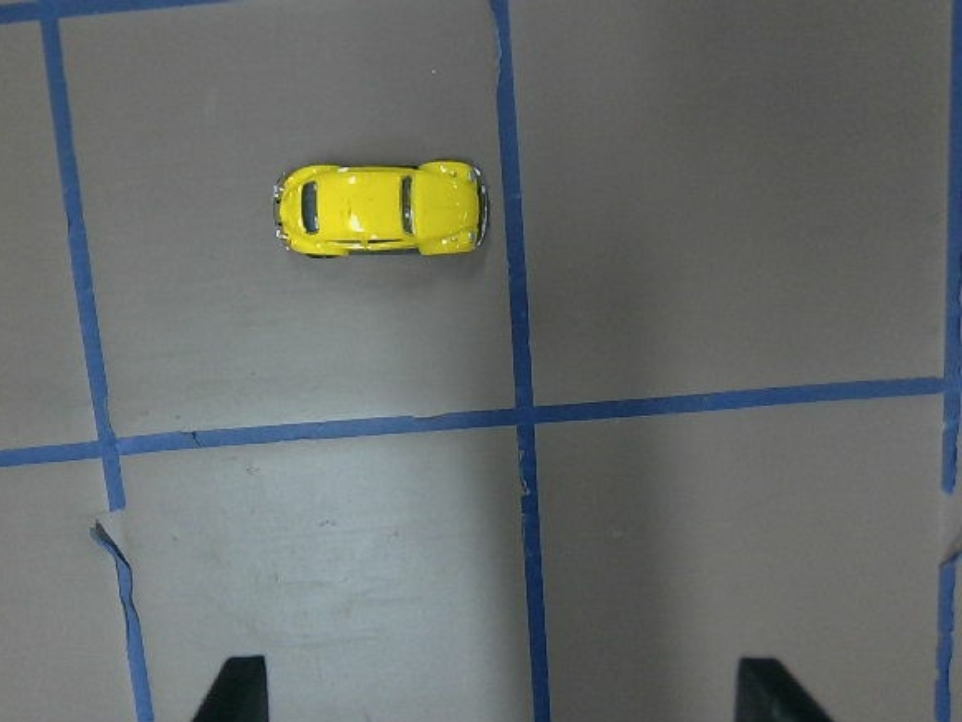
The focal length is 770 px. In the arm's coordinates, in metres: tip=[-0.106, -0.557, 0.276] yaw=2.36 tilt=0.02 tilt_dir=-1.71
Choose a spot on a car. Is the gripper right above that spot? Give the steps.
Car: at (379, 211)
Spot straight below the gripper: (466, 449)
Gap right in the image ~ -0.043 m
Gap up in the image ~ 0.131 m
Image right, in the arm's axes = (cos(yaw), sin(yaw)) = (cos(2.36), sin(2.36)) = (-0.710, 0.704)
Image up, in the arm's axes = (-sin(yaw), cos(yaw)) = (-0.704, -0.710)
Move = gap right * image right + gap up * image up = -0.043 * (-0.710, 0.704) + 0.131 * (-0.704, -0.710) = (-0.062, -0.123) m
New position = tip + move = (-0.106, -0.557) + (-0.062, -0.123) = (-0.168, -0.680) m
Distance to move = sqrt((-0.062)**2 + (-0.123)**2) = 0.138 m
Lined up (within 0.02 m)? 0.138 >= 0.02, so no
